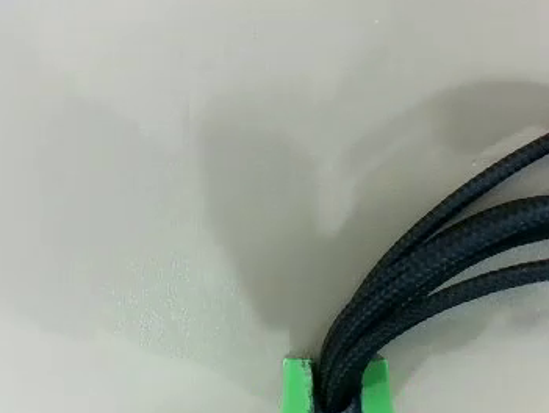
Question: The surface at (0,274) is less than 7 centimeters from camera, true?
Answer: No

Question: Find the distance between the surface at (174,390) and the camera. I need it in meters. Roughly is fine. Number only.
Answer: 0.16

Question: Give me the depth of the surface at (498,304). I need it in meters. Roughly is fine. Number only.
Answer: 0.14

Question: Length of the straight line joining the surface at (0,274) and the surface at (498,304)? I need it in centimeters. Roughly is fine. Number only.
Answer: 14

